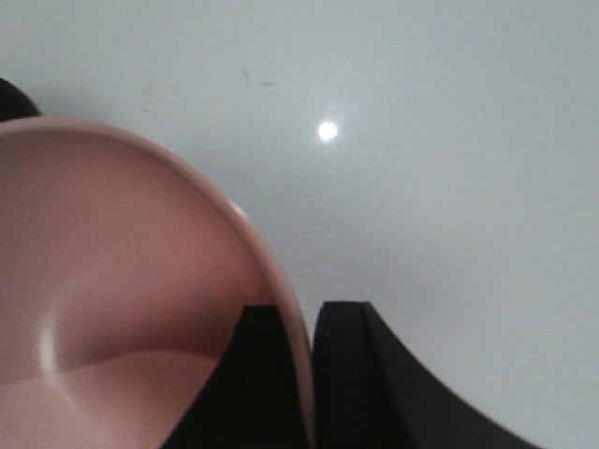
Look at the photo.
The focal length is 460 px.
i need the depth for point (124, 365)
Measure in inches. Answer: About 6.2 inches.
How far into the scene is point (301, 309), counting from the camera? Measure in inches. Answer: I'd estimate 10.4 inches.
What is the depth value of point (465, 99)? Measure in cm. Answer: It's 31.0 centimeters away.
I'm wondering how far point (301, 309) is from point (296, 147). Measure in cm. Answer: Around 11.3 centimeters.
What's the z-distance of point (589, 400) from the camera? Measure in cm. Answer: It's 23.9 centimeters away.
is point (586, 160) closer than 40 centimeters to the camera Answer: yes
